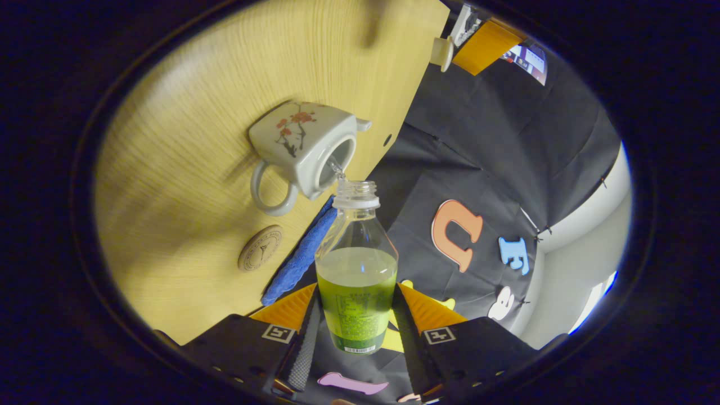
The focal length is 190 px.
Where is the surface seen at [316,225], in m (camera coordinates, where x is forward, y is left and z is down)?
(0.394, 0.100, 0.047)

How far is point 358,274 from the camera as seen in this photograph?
3.91 inches

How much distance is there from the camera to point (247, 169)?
14.7 centimetres

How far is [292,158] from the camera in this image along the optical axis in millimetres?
100

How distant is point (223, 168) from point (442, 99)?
2.970 ft

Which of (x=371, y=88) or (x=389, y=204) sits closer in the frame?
(x=371, y=88)

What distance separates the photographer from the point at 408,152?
864 millimetres

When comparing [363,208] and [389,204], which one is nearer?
[363,208]

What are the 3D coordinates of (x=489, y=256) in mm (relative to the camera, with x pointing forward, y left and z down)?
(733, -670, 296)

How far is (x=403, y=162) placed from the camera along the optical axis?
2.709 feet

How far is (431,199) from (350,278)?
2.379ft

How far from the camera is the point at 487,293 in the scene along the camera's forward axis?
0.649 m

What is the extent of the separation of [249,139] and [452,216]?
0.814 metres

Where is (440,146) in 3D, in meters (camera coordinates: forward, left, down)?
(0.927, -0.463, -0.401)

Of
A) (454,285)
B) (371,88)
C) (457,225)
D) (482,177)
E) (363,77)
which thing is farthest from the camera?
(482,177)

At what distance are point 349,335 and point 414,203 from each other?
2.185 ft

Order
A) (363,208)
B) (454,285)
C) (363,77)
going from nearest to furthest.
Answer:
(363,208), (363,77), (454,285)

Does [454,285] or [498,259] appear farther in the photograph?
[498,259]

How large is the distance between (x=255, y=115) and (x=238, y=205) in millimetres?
104

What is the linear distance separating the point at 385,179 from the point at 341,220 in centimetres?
65.9

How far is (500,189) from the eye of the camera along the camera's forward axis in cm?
92.5

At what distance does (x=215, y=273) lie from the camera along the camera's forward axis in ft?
0.505

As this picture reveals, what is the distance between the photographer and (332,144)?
0.113 m
